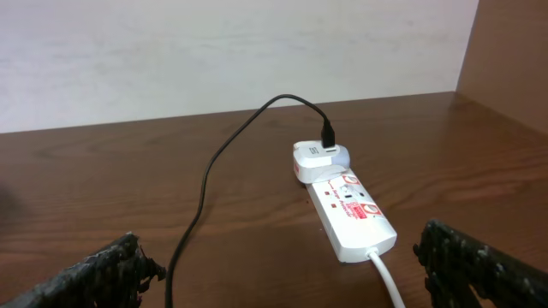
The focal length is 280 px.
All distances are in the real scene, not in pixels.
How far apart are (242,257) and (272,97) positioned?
15.98 inches

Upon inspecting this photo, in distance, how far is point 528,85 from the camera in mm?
501

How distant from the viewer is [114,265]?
0.251 feet

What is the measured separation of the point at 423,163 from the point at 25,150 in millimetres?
692

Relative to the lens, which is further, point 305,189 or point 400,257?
point 305,189

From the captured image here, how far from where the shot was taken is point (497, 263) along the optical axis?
63mm

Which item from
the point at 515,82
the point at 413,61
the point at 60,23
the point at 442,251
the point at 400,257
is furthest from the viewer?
the point at 413,61

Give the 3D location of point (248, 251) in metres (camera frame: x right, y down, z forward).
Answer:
(-0.024, 0.106, 0.299)

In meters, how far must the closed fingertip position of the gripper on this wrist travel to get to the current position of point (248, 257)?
0.21

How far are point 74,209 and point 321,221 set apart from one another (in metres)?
0.32

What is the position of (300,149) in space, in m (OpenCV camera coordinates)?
(0.037, -0.004, 0.359)

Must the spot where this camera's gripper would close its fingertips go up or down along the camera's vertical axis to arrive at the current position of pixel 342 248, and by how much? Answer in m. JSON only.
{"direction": "down", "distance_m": 0.059}

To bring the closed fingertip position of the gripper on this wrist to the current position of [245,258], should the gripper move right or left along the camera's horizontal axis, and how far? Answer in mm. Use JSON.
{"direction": "left", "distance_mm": 27}

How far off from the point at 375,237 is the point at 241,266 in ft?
0.46

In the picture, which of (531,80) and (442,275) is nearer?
(442,275)

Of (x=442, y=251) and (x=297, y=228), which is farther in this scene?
(x=297, y=228)

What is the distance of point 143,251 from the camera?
0.29m

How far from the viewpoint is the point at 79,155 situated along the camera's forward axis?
48.4 centimetres

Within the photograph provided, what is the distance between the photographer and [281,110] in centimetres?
61.8

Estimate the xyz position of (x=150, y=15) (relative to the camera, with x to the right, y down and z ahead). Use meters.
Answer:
(-0.221, -0.250, 0.503)

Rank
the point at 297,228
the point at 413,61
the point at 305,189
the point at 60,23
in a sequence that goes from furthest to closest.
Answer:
the point at 413,61, the point at 60,23, the point at 305,189, the point at 297,228

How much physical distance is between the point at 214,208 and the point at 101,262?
0.953ft

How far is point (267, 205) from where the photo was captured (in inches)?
14.12

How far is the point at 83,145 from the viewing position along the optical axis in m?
0.51

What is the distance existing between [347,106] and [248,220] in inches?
15.51

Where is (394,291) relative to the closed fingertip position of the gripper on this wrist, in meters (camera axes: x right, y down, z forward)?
(0.108, 0.086, 0.146)

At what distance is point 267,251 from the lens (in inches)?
11.73
